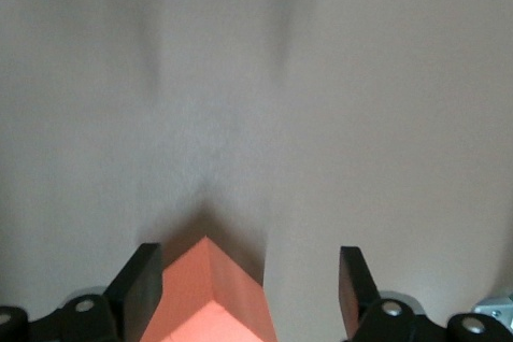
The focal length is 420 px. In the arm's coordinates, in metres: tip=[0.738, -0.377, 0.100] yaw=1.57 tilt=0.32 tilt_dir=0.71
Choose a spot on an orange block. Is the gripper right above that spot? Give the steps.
Orange block: at (212, 324)
Going straight down, the gripper lands at: (224, 165)
Gap right in the image ~ -0.016 m
Gap up in the image ~ -0.066 m
Image right, in the arm's axes = (cos(yaw), sin(yaw)) = (cos(1.57), sin(1.57)) = (0.001, 1.000)
Image up, in the arm's axes = (-sin(yaw), cos(yaw)) = (-1.000, 0.001)
Move = gap right * image right + gap up * image up = -0.016 * (0.001, 1.000) + (-0.066) * (-1.000, 0.001) = (0.066, -0.016) m
Goal = tip + move = (0.738, -0.377) + (0.066, -0.016) = (0.804, -0.393) m
Distance to move = sqrt(0.066**2 + (-0.016)**2) = 0.068 m
Lined up (within 0.02 m)? 0.068 >= 0.02, so no
